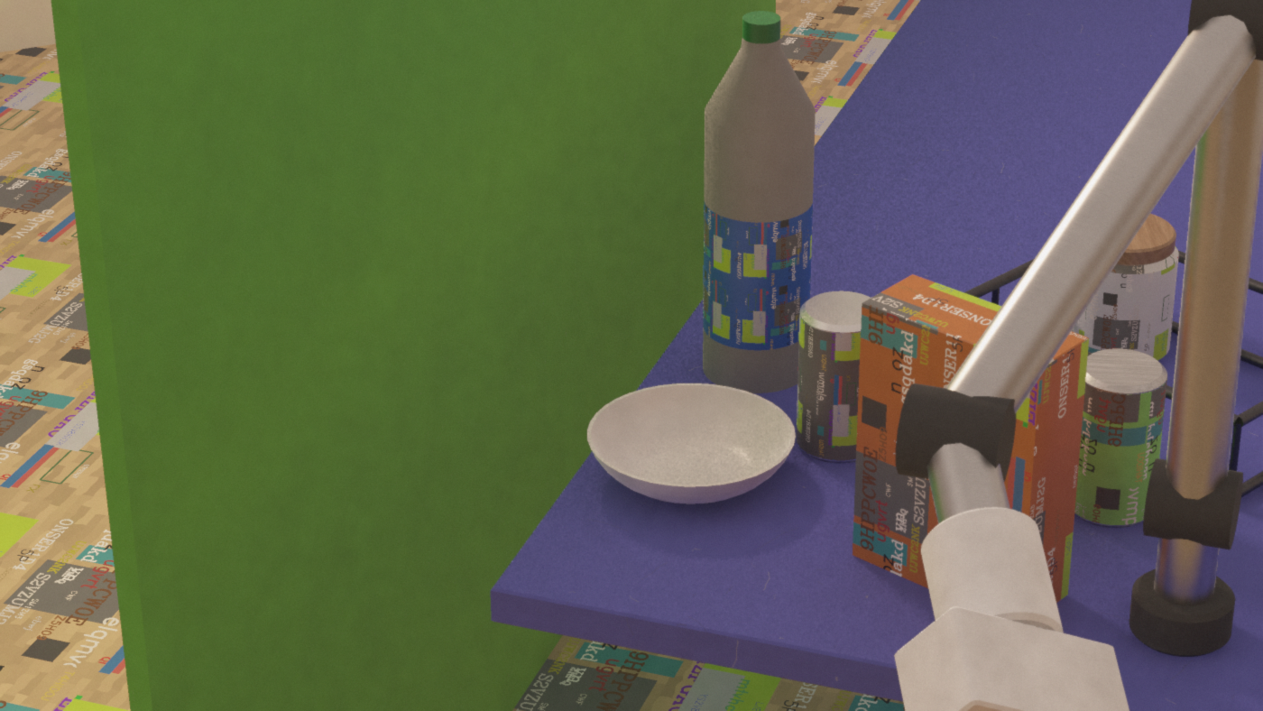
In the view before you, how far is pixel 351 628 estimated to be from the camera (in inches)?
99.01

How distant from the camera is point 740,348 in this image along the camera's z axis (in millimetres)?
2235

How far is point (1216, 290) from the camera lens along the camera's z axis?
1.78 m

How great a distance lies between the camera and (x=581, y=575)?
201.0cm

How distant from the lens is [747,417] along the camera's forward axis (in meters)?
2.17

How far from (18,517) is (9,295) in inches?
24.23

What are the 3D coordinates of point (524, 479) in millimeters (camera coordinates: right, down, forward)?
(-113, 132, 2909)

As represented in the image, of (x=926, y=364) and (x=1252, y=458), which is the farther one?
(x=1252, y=458)

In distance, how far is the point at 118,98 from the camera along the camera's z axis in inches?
76.78

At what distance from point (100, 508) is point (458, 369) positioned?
86.3cm

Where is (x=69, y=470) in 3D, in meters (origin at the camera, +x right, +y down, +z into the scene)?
(-0.707, 0.145, 3.449)

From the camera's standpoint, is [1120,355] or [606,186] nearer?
[1120,355]

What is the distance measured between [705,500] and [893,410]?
188 mm

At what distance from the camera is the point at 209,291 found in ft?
7.00

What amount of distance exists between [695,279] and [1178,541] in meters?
1.56

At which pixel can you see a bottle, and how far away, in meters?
[757, 215], 2.176 meters

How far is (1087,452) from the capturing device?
6.696 ft

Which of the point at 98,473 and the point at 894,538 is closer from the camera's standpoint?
the point at 894,538
